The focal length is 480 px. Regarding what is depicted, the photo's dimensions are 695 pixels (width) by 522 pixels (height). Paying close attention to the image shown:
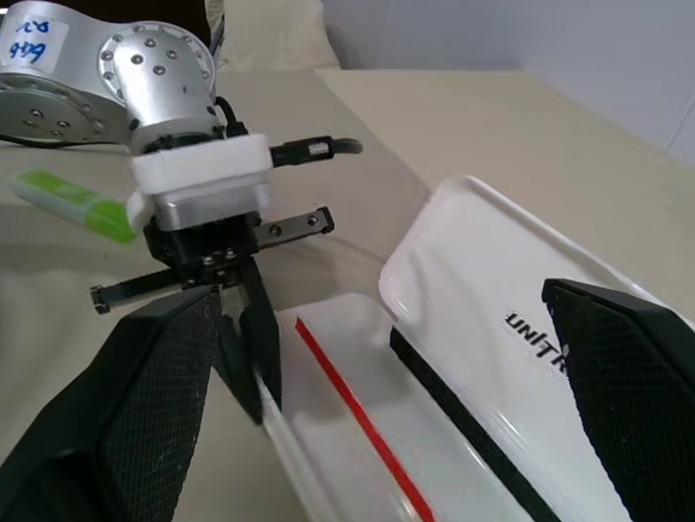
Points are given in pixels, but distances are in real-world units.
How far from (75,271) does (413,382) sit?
226 millimetres

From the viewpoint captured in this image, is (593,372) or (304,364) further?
(304,364)

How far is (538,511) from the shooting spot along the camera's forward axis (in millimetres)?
207

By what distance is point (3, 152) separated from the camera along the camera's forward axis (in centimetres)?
39.5

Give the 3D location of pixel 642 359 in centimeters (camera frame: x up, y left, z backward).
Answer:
(-1.4, -4.3, -6.9)

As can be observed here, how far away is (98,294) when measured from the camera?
0.754 ft

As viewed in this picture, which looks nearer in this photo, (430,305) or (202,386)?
(202,386)

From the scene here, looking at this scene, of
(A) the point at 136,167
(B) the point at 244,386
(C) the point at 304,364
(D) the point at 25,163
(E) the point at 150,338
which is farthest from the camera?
(D) the point at 25,163

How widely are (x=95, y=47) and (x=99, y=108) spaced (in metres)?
0.030

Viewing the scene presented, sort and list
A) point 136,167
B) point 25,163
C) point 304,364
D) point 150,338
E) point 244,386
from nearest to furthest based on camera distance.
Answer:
point 150,338 < point 136,167 < point 244,386 < point 304,364 < point 25,163

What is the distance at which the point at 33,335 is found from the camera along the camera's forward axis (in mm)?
260

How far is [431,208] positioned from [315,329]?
99mm

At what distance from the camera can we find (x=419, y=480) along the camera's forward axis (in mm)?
225

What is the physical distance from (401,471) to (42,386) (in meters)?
0.184

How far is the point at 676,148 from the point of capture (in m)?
0.691

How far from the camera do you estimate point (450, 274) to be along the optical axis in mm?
255

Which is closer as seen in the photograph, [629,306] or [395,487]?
[629,306]

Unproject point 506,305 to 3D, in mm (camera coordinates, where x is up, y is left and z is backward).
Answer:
(-22, -79, -235)

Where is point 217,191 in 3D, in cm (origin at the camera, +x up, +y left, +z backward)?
(2.6, 4.8, -17.6)

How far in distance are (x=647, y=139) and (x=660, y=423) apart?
81.0 centimetres

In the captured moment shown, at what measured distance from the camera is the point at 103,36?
9.29 inches

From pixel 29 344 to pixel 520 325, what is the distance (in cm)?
25.7

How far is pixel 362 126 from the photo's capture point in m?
0.579
